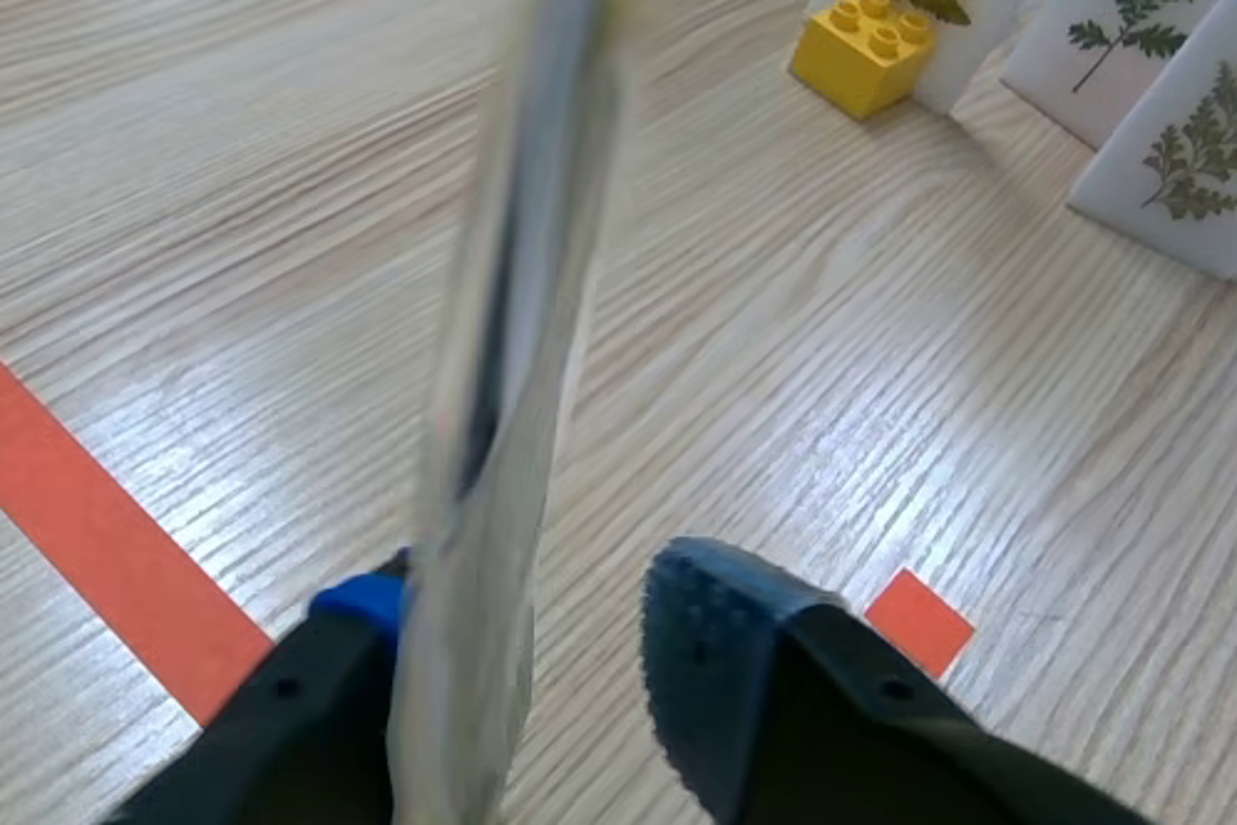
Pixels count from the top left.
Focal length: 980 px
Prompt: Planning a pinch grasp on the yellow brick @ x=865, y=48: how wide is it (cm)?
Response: The yellow brick @ x=865, y=48: about 4.0 cm.

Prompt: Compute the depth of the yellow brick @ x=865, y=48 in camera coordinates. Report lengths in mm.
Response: 309 mm from the camera.

